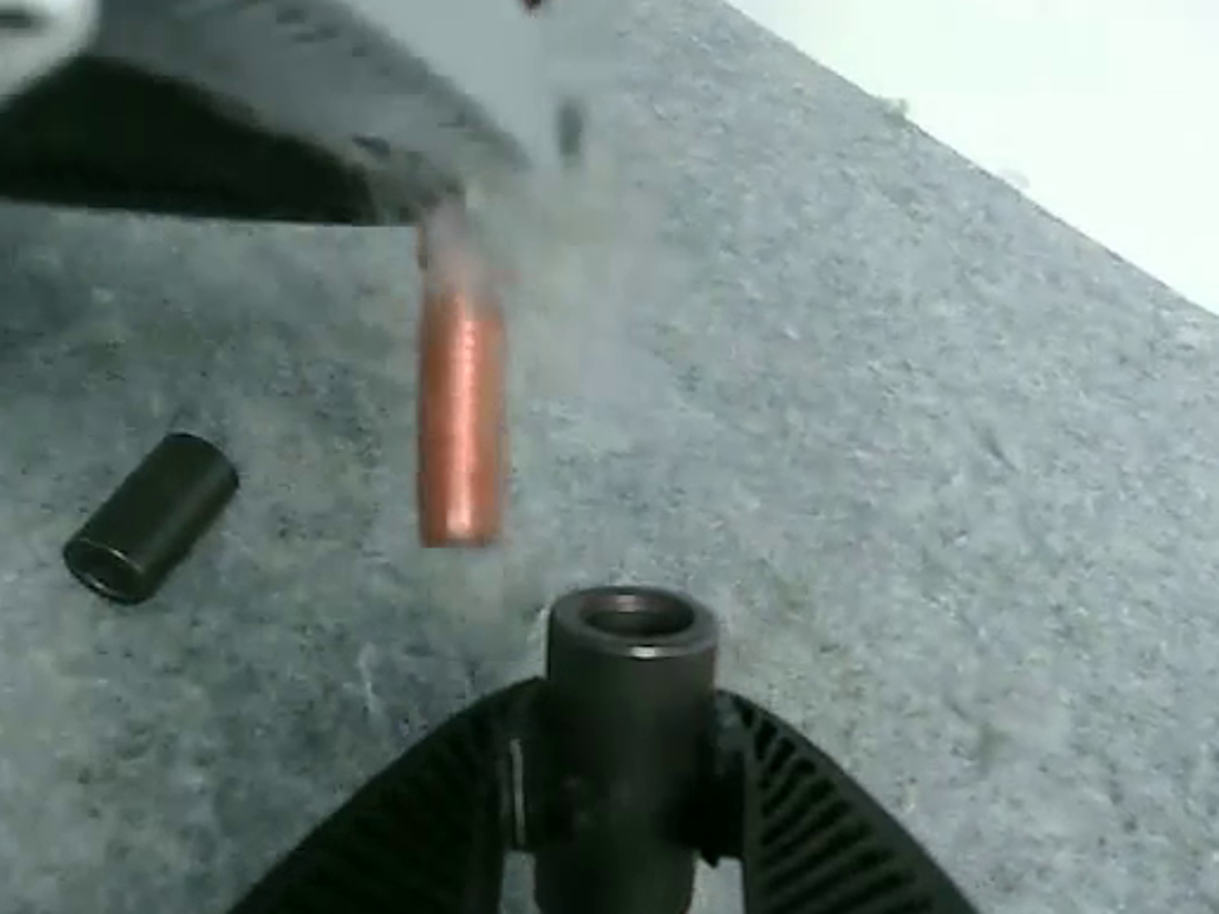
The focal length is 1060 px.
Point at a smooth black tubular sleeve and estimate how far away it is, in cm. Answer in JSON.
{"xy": [164, 508], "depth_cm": 21.1}
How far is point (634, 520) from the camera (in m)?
0.265
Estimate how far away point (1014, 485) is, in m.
0.318
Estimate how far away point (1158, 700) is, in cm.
27.6
